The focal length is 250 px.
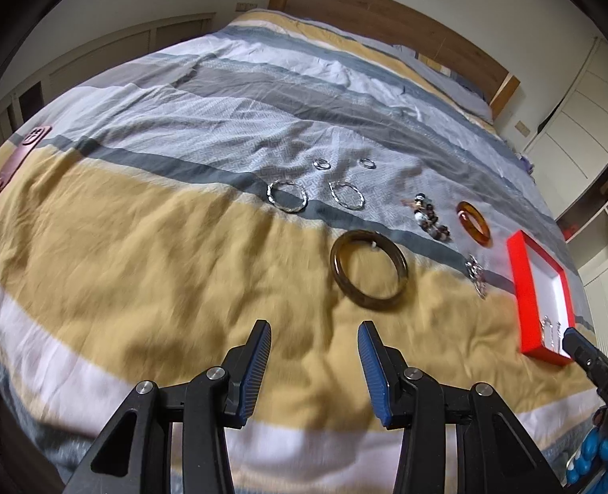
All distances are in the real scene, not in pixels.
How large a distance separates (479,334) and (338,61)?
0.906m

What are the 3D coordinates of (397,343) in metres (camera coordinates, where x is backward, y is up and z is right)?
(-0.171, -0.074, 0.073)

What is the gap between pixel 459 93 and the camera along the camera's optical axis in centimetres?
109.3

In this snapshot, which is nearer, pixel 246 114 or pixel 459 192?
pixel 246 114

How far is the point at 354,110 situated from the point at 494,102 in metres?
1.755

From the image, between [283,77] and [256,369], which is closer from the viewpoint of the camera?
[256,369]

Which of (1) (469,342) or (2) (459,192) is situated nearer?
(1) (469,342)

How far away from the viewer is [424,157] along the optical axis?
38.1cm

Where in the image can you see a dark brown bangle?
(369,269)

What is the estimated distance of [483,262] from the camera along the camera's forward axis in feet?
0.899

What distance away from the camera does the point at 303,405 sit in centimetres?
13.3

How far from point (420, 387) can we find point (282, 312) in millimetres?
119

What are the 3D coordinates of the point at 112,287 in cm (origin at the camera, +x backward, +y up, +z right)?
(-14.3, -2.7, -14.7)

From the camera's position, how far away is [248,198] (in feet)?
0.718

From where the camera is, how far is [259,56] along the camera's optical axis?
533 millimetres

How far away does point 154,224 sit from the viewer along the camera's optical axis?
0.179 m

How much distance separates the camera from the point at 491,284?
253 mm

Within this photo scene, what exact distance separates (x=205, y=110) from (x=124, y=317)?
0.289m
